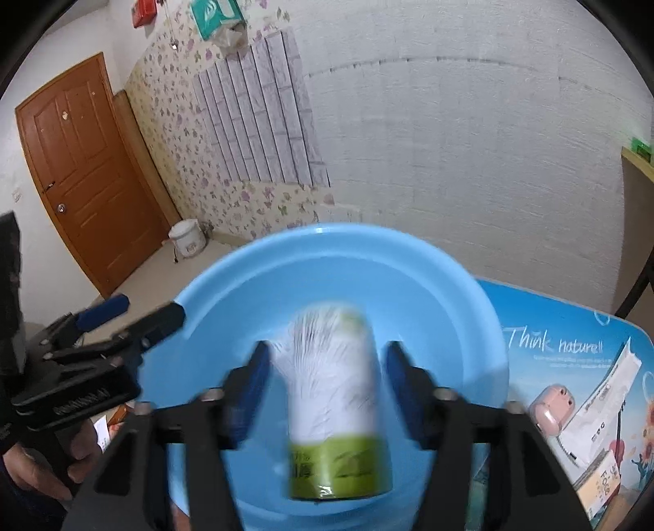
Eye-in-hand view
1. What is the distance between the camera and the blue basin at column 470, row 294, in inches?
5.7 inches
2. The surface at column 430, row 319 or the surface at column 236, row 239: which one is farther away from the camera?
the surface at column 236, row 239
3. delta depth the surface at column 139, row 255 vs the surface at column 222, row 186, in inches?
21.1 inches
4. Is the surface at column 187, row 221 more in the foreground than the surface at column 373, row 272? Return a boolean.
false
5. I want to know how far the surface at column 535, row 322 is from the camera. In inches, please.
8.2 inches
